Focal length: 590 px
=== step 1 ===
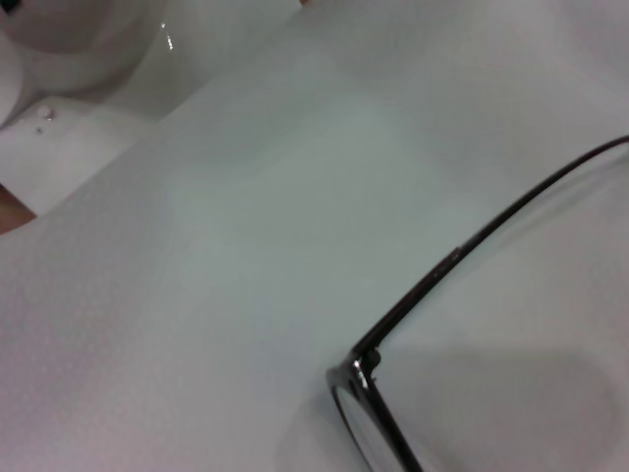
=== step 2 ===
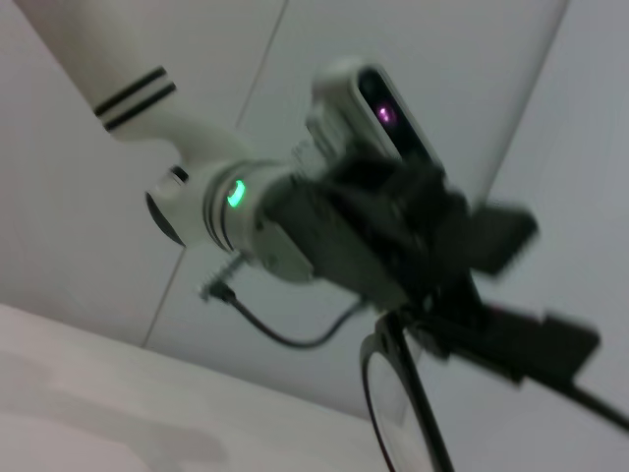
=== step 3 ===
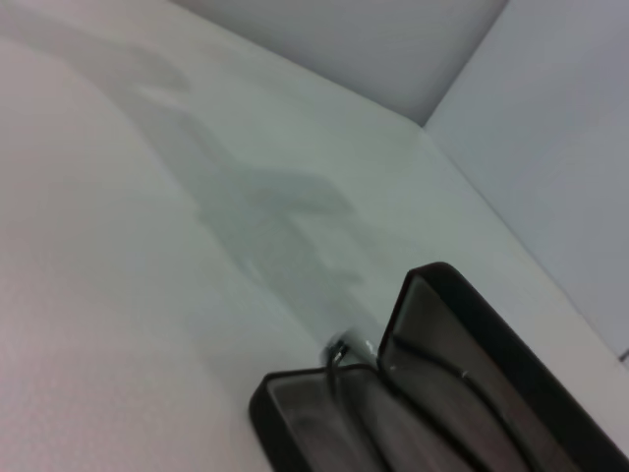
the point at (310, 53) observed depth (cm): 50.3
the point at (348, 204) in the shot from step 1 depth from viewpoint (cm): 25.8
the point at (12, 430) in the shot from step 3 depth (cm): 15.1
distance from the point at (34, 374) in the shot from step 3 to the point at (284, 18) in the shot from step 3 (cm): 37.4
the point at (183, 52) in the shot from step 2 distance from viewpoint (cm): 72.9
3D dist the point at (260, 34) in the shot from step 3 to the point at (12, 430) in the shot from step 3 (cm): 38.9
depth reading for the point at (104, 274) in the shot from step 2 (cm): 74.5
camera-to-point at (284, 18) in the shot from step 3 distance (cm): 47.1
